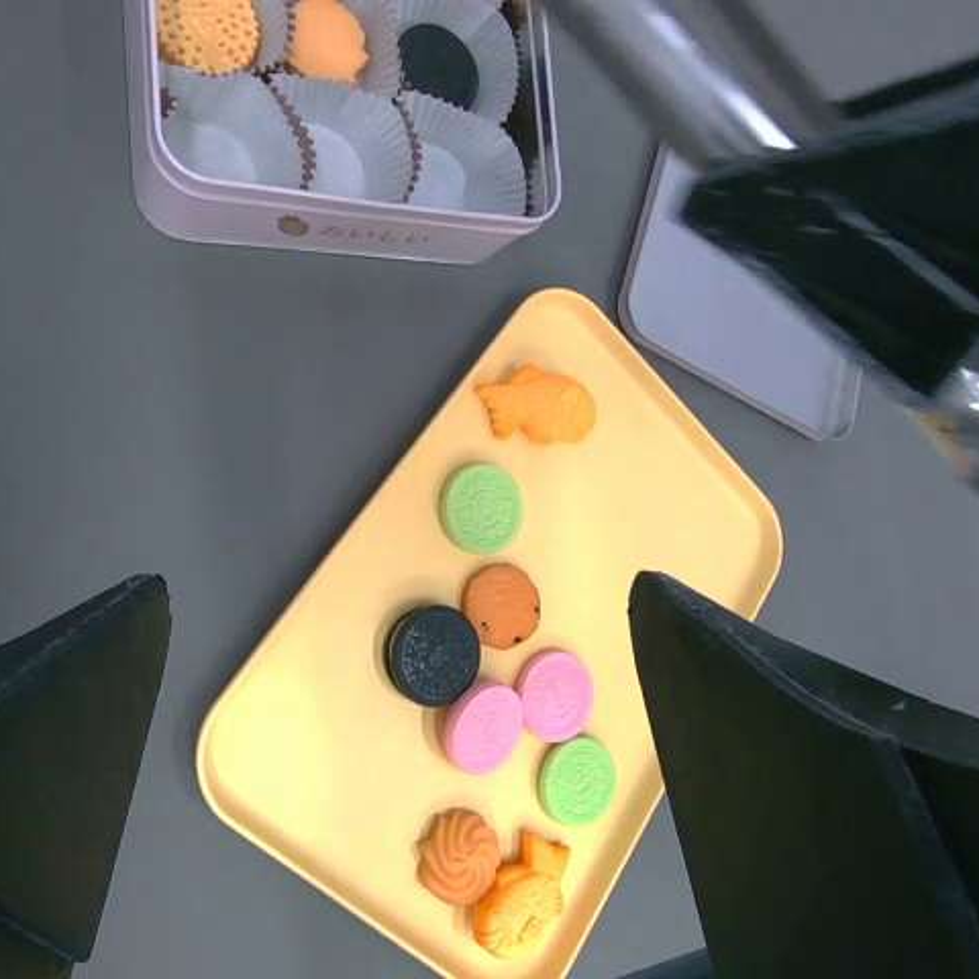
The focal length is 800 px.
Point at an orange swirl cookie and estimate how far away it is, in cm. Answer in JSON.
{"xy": [459, 847], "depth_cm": 36.0}
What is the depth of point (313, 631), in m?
0.35
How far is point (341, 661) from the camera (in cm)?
35.6
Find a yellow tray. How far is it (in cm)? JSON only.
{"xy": [321, 763], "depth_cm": 34.8}
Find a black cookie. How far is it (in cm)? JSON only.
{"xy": [437, 62], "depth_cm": 38.4}
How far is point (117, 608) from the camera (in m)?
0.12
